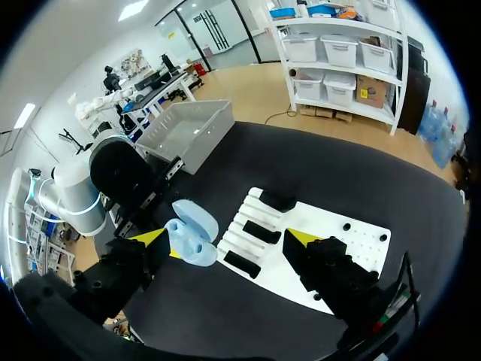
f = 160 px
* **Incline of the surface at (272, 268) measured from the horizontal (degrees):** 1
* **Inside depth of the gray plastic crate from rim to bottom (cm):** 7.8
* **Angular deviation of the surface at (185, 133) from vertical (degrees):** 88
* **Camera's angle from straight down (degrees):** 38
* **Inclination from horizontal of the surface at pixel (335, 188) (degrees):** 0
